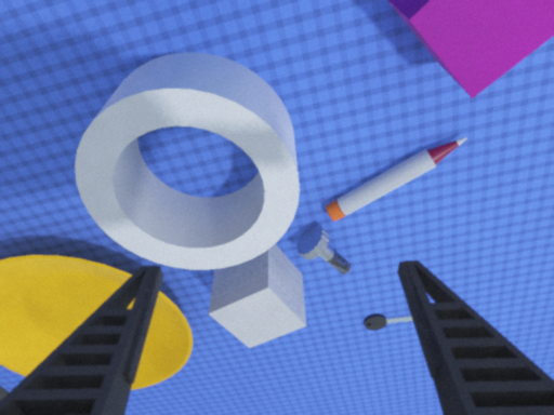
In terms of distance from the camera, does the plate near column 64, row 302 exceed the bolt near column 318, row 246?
Yep
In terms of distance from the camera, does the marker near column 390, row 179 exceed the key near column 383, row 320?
Nope
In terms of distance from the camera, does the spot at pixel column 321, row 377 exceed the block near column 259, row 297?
Yep
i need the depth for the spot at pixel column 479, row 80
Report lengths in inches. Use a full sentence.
The range from the camera to the spot at pixel column 479, row 80 is 6.8in.
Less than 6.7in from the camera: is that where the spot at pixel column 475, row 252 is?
Nope
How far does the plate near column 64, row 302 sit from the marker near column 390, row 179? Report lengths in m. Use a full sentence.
A string stretched from the marker near column 390, row 179 to the plate near column 64, row 302 would measure 0.266m.
